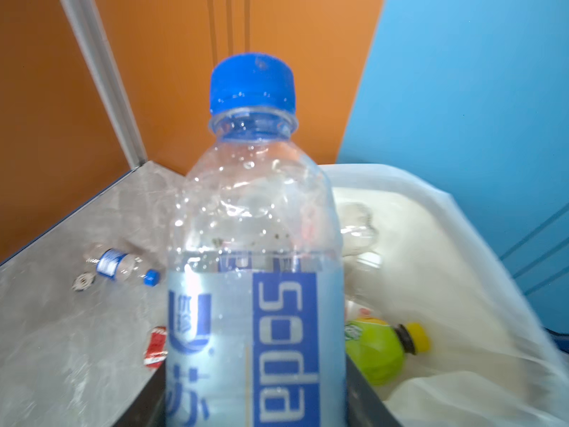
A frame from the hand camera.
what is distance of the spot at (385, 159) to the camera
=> 44.4 cm
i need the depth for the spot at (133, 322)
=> 43.5 cm
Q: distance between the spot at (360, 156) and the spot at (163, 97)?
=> 48.6 cm
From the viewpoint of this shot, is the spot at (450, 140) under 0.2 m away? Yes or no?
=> No
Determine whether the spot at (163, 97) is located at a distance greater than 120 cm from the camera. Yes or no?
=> No
